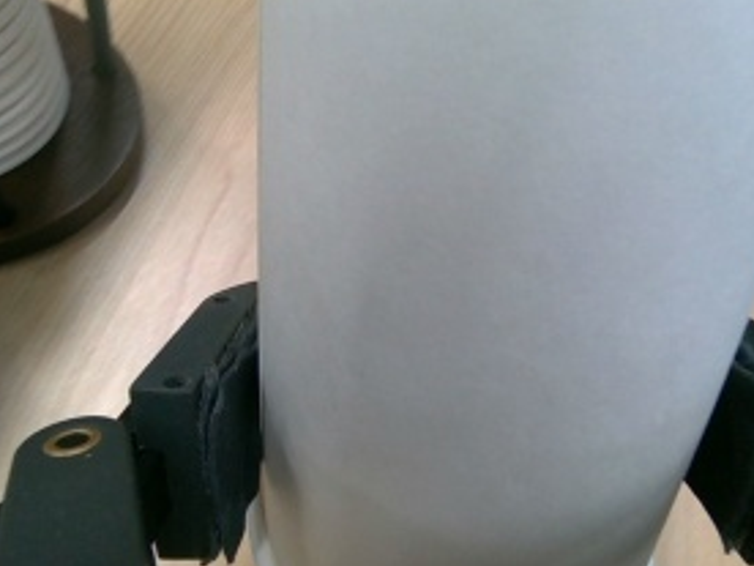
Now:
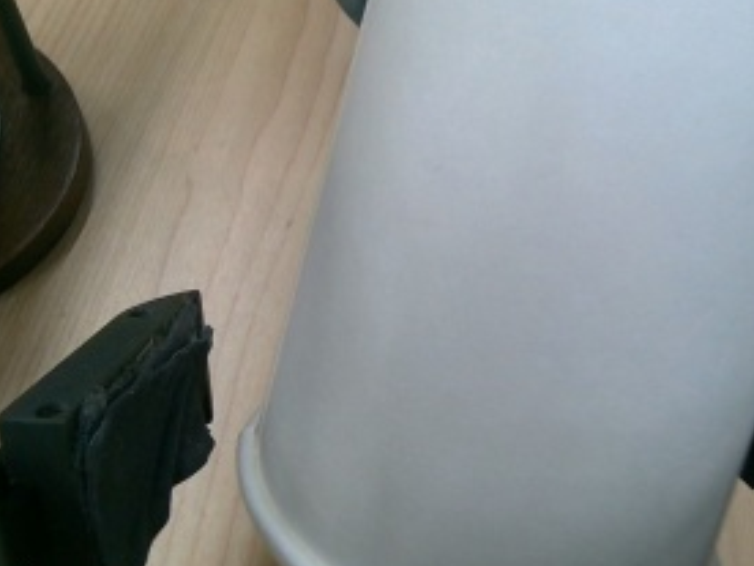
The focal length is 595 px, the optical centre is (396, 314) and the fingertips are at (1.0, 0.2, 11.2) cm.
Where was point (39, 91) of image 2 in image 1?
[106, 76]
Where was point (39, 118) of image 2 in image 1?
[104, 99]
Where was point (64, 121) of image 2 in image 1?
[125, 105]
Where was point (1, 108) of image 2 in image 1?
[72, 84]
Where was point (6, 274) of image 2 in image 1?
[56, 230]
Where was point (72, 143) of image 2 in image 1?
[130, 124]
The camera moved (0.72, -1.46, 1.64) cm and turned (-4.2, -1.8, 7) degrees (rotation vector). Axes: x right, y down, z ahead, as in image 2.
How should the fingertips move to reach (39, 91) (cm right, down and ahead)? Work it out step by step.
Match in image 1: (106, 76)
Lens distortion: small
Without the rotation = (106, 76) rotated by (4.2, 1.8, -7) degrees = (91, 65)
Disparity in x = 91 - 39 = 52 px
Pixels from centre = 91 - 396 = -305 px
Depth = (focal length × move right - pixels from centre × move ahead) / disparity = (595 × 0.72 - (-305) × 1.64) / 52 = (428.4 - (-500.2)) / 52 = 928.6 / 52 = 17.9 cm
Right of the camera = (x - centre x) × depth / focal length = (39 - 396) × 17.9 / 595 = -10.7 cm
Down from the camera = (y - centre y) × depth / focal length = (91 - 314) × 17.9 / 595 = -6.7 cm
Offset = (right, down, depth) - fingertips = (-10.7, -6.7, 17.9) - (1.0, 0.2, 11.2) = (-11.7, -6.9, 6.7) cm
Would closing now pinch that exact spot? no
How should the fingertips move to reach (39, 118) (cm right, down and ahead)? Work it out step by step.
Match in image 1: (104, 99)
Lens distortion: small
Without the rotation = (104, 99) rotated by (4.2, 1.8, -7) degrees = (92, 89)
Disparity in x = 92 - 39 = 53 px
Pixels from centre = 92 - 396 = -304 px
Depth = (focal length × move right - pixels from centre × move ahead) / disparity = (595 × 0.72 - (-304) × 1.64) / 53 = (428.4 - (-498.56)) / 53 = 926.96 / 53 = 17.5 cm
Right of the camera = (x - centre x) × depth / focal length = (39 - 396) × 17.5 / 595 = -10.5 cm
Down from the camera = (y - centre y) × depth / focal length = (118 - 314) × 17.5 / 595 = -5.8 cm
Offset = (right, down, depth) - fingertips = (-10.5, -5.8, 17.5) - (1.0, 0.2, 11.2) = (-11.5, -6.0, 6.3) cm
Would closing now pinch that exact spot? no
